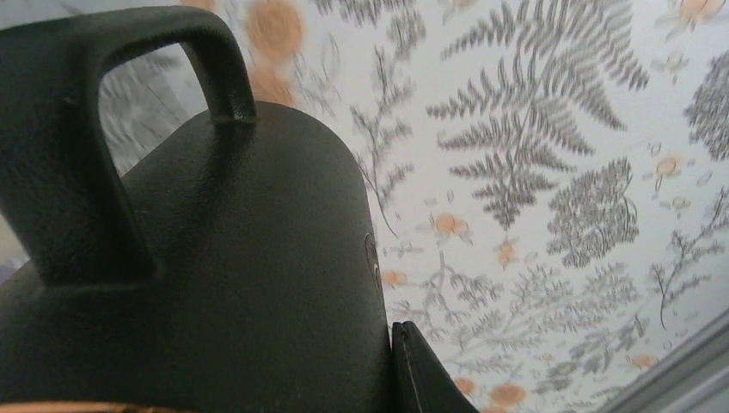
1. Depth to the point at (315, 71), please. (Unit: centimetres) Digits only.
19.2
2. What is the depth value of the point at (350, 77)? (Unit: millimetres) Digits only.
192
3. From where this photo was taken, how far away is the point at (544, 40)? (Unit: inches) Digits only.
6.8
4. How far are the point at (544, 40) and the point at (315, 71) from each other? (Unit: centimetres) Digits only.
11.2
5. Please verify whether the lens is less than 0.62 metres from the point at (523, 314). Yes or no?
Yes
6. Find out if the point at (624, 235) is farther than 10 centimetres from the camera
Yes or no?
Yes
